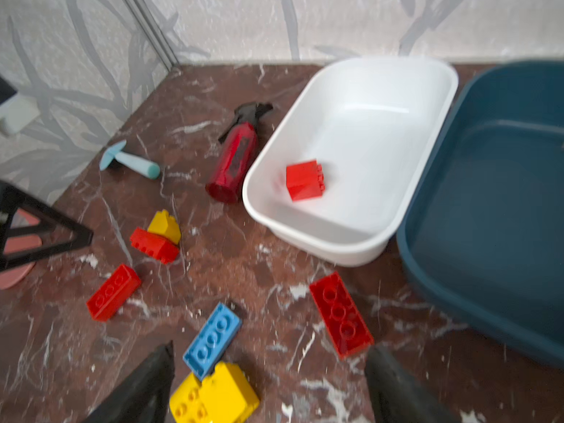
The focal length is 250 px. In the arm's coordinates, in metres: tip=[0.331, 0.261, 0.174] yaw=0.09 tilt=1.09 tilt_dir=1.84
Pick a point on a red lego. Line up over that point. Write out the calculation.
Red lego: pixel (346, 327)
Going straight down, the gripper lands at: (320, 377)
Error right in the picture ≈ 0.030 m
Error up in the picture ≈ 0.034 m
Picture right, in the arm's axes = (cos(yaw), sin(yaw)) = (cos(0.09), sin(0.09)) = (0.996, 0.090)
Picture up, in the arm's axes = (-sin(yaw), cos(yaw)) = (-0.090, 0.996)
Move = error right × picture right + error up × picture up = 0.030 × (0.996, 0.090) + 0.034 × (-0.090, 0.996) = (0.027, 0.037) m
New position = tip + move = (0.331, 0.261) + (0.027, 0.037) = (0.358, 0.298) m
Distance to move = √(0.027² + 0.037²) = 0.046 m
Lined up already (within 0.02 m)? 0.046 ≥ 0.02, so no
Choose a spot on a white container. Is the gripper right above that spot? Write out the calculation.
White container: pixel (363, 120)
Going straight down, the gripper lands at: (320, 377)
Error right in the picture ≈ 0.100 m
Error up in the picture ≈ 0.286 m
Picture right, in the arm's axes = (cos(yaw), sin(yaw)) = (cos(0.09), sin(0.09)) = (0.996, 0.090)
Picture up, in the arm's axes = (-sin(yaw), cos(yaw)) = (-0.090, 0.996)
Move = error right × picture right + error up × picture up = 0.100 × (0.996, 0.090) + 0.286 × (-0.090, 0.996) = (0.074, 0.294) m
New position = tip + move = (0.331, 0.261) + (0.074, 0.294) = (0.405, 0.555) m
Distance to move = √(0.074² + 0.294²) = 0.303 m
Lined up (within 0.02 m)? 0.303 ≥ 0.02, so no
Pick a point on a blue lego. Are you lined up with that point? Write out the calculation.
Blue lego: pixel (223, 324)
Going straight down, the gripper lands at: (320, 377)
Error right in the picture ≈ -0.097 m
Error up in the picture ≈ 0.048 m
Picture right, in the arm's axes = (cos(yaw), sin(yaw)) = (cos(0.09), sin(0.09)) = (0.996, 0.090)
Picture up, in the arm's axes = (-sin(yaw), cos(yaw)) = (-0.090, 0.996)
Move = error right × picture right + error up × picture up = -0.097 × (0.996, 0.090) + 0.048 × (-0.090, 0.996) = (-0.101, 0.039) m
New position = tip + move = (0.331, 0.261) + (-0.101, 0.039) = (0.230, 0.300) m
Distance to move = √((-0.101)² + 0.039²) = 0.108 m
Lined up (within 0.02 m)? 0.108 ≥ 0.02, so no
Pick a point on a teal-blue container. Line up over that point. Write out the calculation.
Teal-blue container: pixel (511, 233)
Going straight down, the gripper lands at: (320, 377)
Error right in the picture ≈ 0.189 m
Error up in the picture ≈ 0.101 m
Picture right, in the arm's axes = (cos(yaw), sin(yaw)) = (cos(0.09), sin(0.09)) = (0.996, 0.090)
Picture up, in the arm's axes = (-sin(yaw), cos(yaw)) = (-0.090, 0.996)
Move = error right × picture right + error up × picture up = 0.189 × (0.996, 0.090) + 0.101 × (-0.090, 0.996) = (0.179, 0.118) m
New position = tip + move = (0.331, 0.261) + (0.179, 0.118) = (0.510, 0.379) m
Distance to move = √(0.179² + 0.118²) = 0.214 m
Lined up already (within 0.02 m)? 0.214 ≥ 0.02, so no
